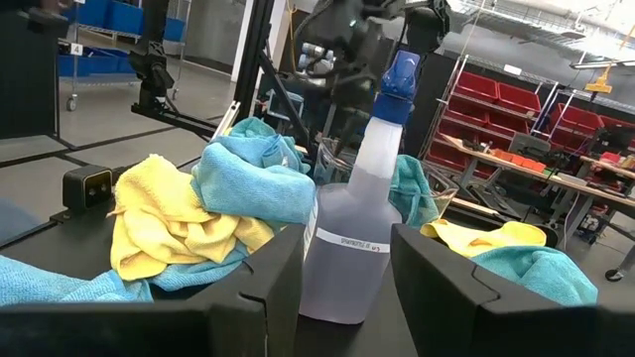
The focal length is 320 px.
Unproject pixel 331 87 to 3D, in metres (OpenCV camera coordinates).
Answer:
(0.018, -0.139, 0.486)

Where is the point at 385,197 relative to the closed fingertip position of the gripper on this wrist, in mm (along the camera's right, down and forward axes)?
(52, -1, 197)

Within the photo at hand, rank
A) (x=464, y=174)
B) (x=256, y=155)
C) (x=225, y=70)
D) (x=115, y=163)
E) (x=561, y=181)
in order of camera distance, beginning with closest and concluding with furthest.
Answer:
(x=256, y=155) → (x=115, y=163) → (x=561, y=181) → (x=464, y=174) → (x=225, y=70)

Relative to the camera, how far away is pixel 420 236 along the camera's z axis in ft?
0.31

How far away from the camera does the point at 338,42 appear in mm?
432

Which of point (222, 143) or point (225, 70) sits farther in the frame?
point (225, 70)

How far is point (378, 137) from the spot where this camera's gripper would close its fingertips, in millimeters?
195

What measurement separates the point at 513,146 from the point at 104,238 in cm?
382.8

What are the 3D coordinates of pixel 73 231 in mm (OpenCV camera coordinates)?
(-272, 57, 352)

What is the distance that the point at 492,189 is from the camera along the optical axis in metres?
3.50

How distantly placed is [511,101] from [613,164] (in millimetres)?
1237

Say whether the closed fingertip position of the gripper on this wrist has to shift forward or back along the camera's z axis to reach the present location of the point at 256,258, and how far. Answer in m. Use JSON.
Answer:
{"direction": "back", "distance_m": 0.033}

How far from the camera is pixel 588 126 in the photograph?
3.69m

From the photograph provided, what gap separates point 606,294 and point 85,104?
5.37 meters

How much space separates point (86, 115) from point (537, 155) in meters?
4.63

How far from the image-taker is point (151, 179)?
345 millimetres

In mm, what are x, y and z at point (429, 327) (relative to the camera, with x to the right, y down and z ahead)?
(26, 36, 77)

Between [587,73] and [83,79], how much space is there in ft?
22.04

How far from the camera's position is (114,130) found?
3095 millimetres

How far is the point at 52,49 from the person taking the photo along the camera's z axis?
7.888ft

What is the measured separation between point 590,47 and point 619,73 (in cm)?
58.5

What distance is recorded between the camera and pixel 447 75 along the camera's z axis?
168.90 inches

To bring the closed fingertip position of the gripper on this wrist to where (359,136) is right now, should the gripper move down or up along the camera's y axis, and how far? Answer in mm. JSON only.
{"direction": "up", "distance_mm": 88}

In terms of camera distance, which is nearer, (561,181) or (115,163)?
(115,163)

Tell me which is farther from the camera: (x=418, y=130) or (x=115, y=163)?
(x=418, y=130)

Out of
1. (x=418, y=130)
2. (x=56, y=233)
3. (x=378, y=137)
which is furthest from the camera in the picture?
(x=418, y=130)

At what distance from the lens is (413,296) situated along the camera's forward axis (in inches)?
3.41
